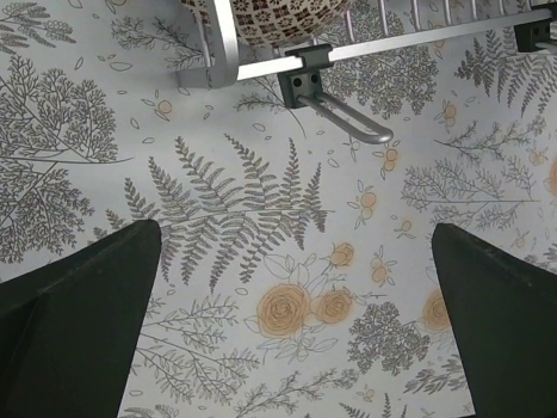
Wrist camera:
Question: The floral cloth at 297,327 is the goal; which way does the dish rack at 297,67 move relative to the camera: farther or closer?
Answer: Farther

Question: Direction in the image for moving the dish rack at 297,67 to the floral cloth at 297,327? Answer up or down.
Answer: Down

